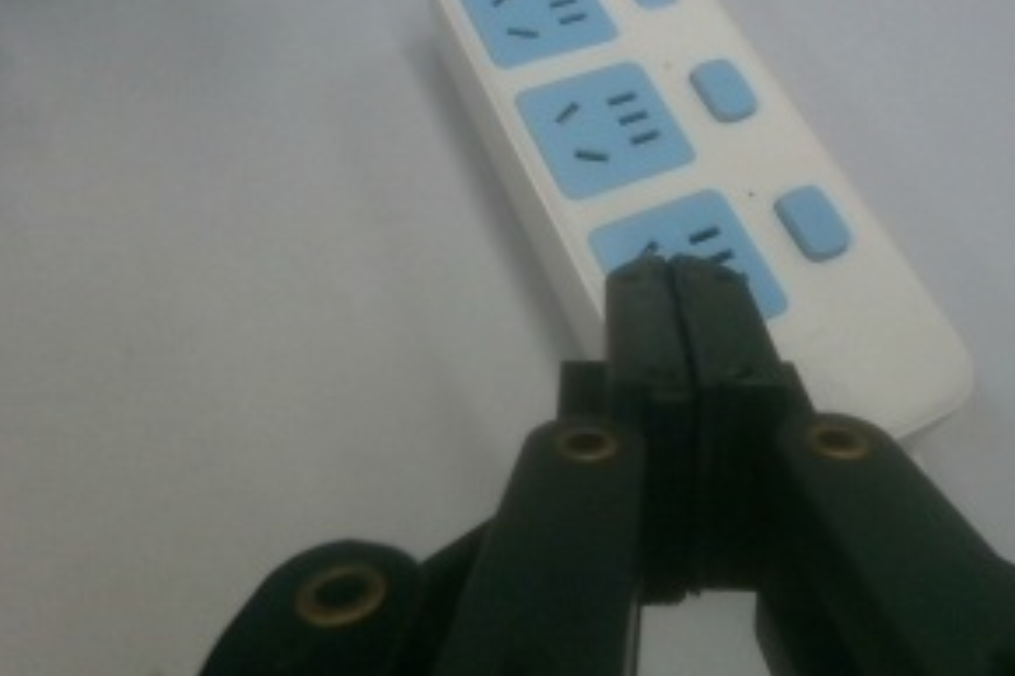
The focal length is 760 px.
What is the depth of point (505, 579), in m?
0.056
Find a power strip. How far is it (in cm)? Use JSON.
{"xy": [656, 152], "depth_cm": 18.1}
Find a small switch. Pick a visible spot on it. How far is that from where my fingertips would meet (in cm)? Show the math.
Where the fingertips would meet: pixel (661, 313), depth ≈ 11.2 cm
Small switch: pixel (810, 218), depth ≈ 17.3 cm
Forward = object depth - fingertip depth = 17.3 - 11.2 = 6.1 cm
Right of the fingertips ≈ 3.9 cm
Down from the fingertips ≈ -1.8 cm
Total distance = √(forward² + right² + down²) = √(6.1² + 3.9² + (-1.8)²) = 7.5 cm
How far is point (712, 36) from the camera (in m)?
0.202
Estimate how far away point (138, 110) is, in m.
0.208
